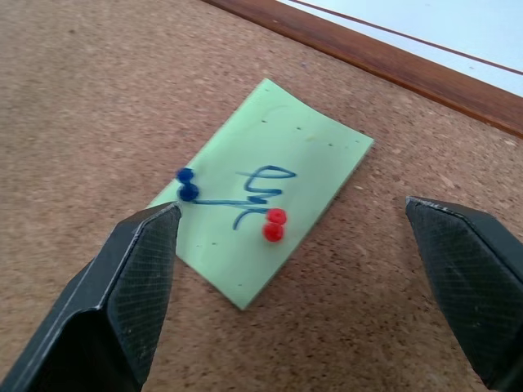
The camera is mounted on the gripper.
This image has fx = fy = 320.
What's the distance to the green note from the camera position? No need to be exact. roughly 12 centimeters
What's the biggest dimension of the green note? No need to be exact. roughly 8 centimeters
